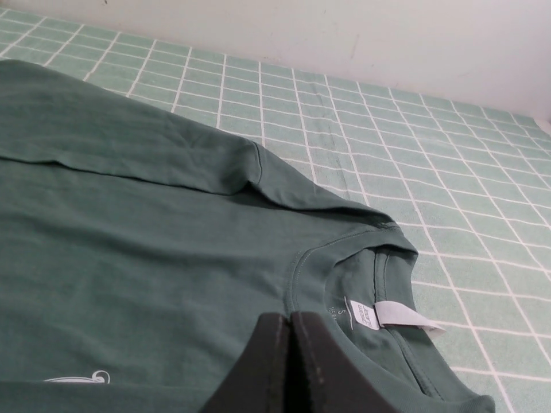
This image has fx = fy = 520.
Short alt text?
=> Dark green garment on a tiled surface
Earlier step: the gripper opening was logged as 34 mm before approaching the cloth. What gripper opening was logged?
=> 34 mm
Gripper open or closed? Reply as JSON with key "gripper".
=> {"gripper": "closed"}
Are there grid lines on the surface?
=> Yes, pale lines form a grid across the surface.
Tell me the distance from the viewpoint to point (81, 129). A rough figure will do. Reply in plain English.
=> Seen from the camera, point (81, 129) lies at a depth of 0.46 m.
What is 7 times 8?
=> 56
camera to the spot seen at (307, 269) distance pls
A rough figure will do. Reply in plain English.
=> Relative to the camera, the spot seen at (307, 269) sits at a depth of 0.37 m.
